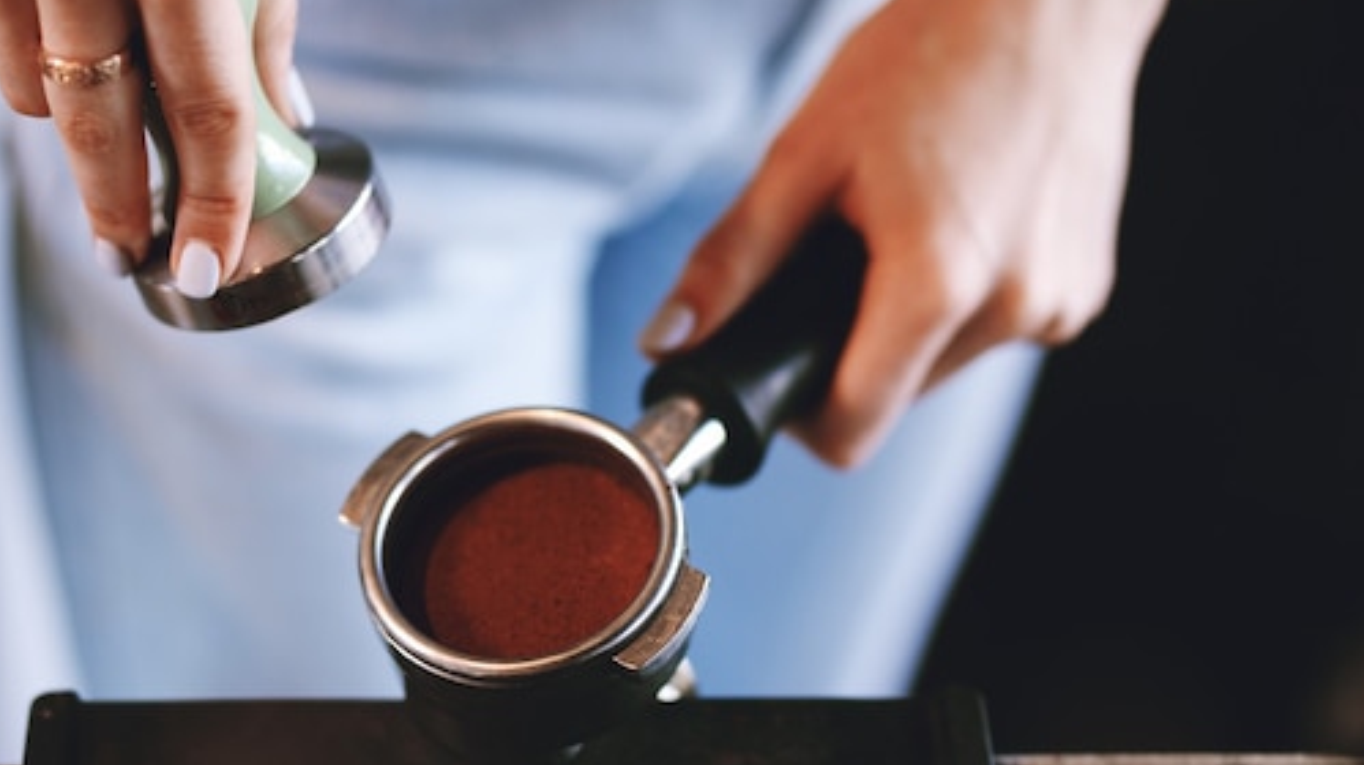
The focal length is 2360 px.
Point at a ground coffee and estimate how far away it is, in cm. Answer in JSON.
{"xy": [534, 558], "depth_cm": 45.4}
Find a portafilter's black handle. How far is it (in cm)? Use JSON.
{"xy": [772, 351], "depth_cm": 53.9}
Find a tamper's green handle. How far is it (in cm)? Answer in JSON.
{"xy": [269, 127], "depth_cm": 48.5}
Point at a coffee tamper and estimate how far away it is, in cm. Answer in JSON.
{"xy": [285, 214], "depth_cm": 48.3}
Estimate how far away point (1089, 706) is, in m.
0.663
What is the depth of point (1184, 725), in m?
0.646
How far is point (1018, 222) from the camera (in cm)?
60.6
